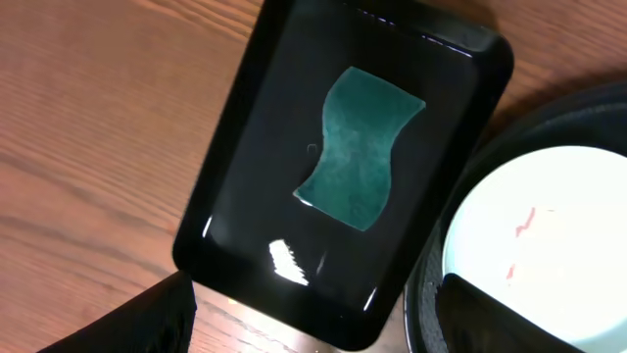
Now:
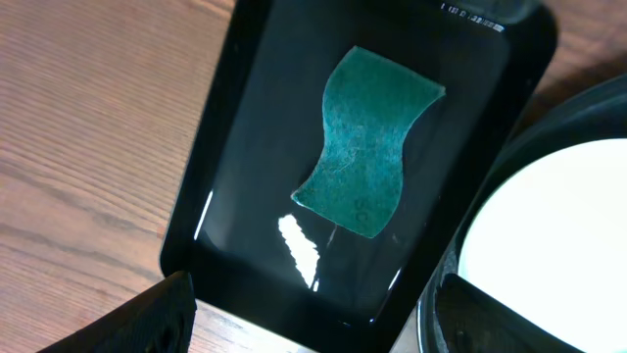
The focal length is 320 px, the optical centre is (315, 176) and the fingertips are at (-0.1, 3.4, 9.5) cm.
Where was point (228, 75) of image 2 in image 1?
[242, 89]
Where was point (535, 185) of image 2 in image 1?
[505, 186]
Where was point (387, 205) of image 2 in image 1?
[377, 201]
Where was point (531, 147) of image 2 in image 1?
[499, 153]
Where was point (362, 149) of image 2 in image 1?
[356, 151]
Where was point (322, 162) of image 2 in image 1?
[322, 163]
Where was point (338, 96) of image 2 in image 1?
[336, 107]
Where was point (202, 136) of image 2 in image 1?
[217, 141]
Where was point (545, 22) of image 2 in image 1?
[503, 51]
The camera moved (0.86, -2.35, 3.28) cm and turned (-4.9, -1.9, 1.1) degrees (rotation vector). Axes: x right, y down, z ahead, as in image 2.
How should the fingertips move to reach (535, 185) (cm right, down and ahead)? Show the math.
In image 1: (505, 186)
Lens distortion: small
Without the rotation = (505, 186) rotated by (4.9, 1.9, -1.1) degrees = (520, 155)
Parallax in y = 155 − 185 = -30 px
Pixels from centre = 155 − 176 = -21 px
Depth = (focal length × move down − pixels from centre × move ahead) ÷ parallax = (320 × (-2.35) − (-21) × 3.28) ÷ (-30) = (-752 − (-68.88)) ÷ (-30) = -683.12 ÷ (-30) = 22.8 cm
Right of the camera ≈ 15.9 cm
Down from the camera ≈ 0.6 cm
From the fingertips = (right, down, depth) − fingertips = (15.9, 0.6, 22.8) − (-0.1, 3.4, 9.5) = (16.0, -2.8, 13.3) cm
Between the fingers? no
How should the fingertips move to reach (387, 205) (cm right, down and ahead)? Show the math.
In image 1: (377, 201)
Lens distortion: small
Without the rotation = (377, 201) rotated by (4.9, 1.9, -1.1) degrees = (388, 172)
Parallax in y = 172 − 205 = -33 px
Pixels from centre = 172 − 176 = -4 px
Depth = (focal length × move down − pixels from centre × move ahead) ÷ parallax = (320 × (-2.35) − (-4) × 3.28) ÷ (-33) = (-752 − (-13.12)) ÷ (-33) = -738.88 ÷ (-33) = 22.4 cm
Right of the camera = (x − centre x) × depth ÷ focal length = (387 − 315) × 22.4 ÷ 320 = 5.0 cm
Down from the camera = (y − centre y) × depth ÷ focal length = (205 − 176) × 22.4 ÷ 320 = 2.0 cm
From the fingertips = (right, down, depth) − fingertips = (5.0, 2.0, 22.4) − (-0.1, 3.4, 9.5) = (5.1, -1.4, 12.9) cm
Between the fingers? no
